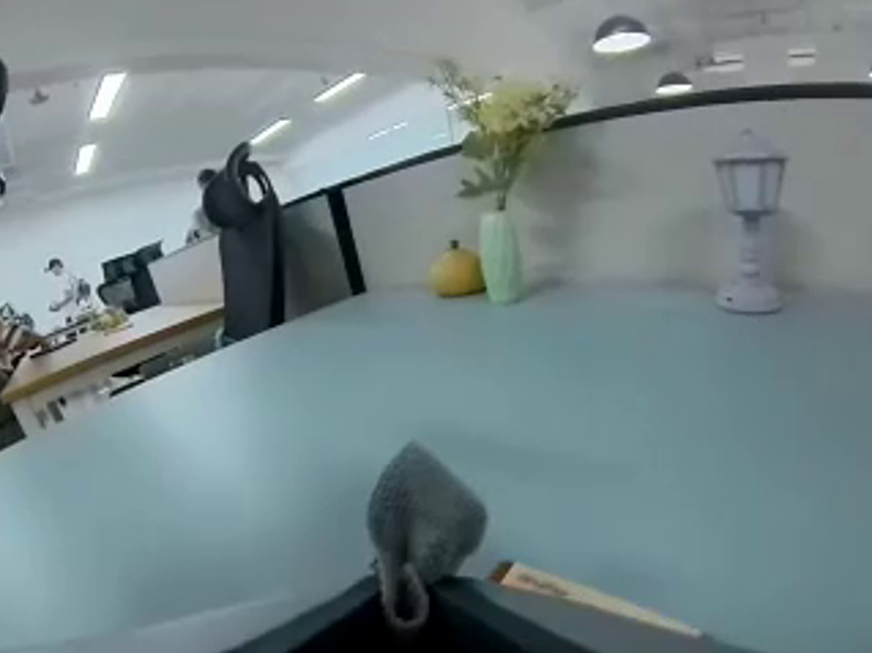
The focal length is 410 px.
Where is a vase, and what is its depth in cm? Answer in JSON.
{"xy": [501, 247], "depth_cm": 53.4}
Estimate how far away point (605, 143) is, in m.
0.504
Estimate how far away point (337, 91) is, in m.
4.328
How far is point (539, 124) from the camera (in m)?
0.456
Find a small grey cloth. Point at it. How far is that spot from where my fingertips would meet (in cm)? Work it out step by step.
Where the fingertips would meet: pixel (397, 560), depth ≈ 10.7 cm
Small grey cloth: pixel (427, 523), depth ≈ 10.0 cm
Ahead = object depth - fingertip depth = 10.0 - 10.7 = -0.7 cm
Right of the fingertips ≈ 0.8 cm
Down from the fingertips ≈ -1.4 cm
Straight-line distance = sqrt(ahead^2 + right^2 + down^2) = sqrt((-0.7)^2 + 0.8^2 + (-1.4)^2) = 1.8 cm
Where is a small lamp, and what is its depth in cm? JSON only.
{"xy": [750, 173], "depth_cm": 31.9}
